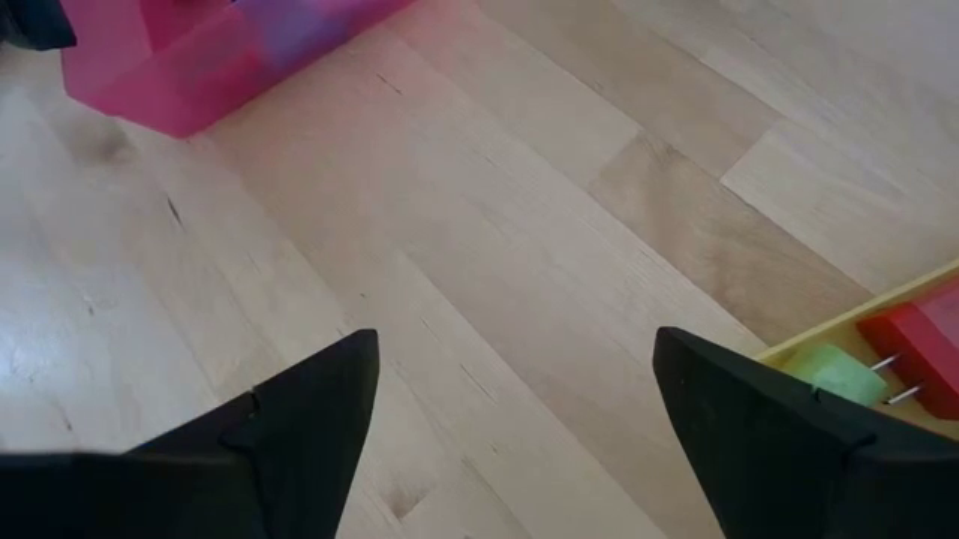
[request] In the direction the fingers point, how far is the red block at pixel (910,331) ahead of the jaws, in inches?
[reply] 2.7 in.
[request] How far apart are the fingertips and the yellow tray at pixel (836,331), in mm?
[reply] 179 mm.
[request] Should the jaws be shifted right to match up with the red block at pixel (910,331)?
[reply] Yes.
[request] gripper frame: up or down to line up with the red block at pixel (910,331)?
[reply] Down.
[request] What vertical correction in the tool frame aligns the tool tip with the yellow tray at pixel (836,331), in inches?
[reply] Down by 1.7 in.
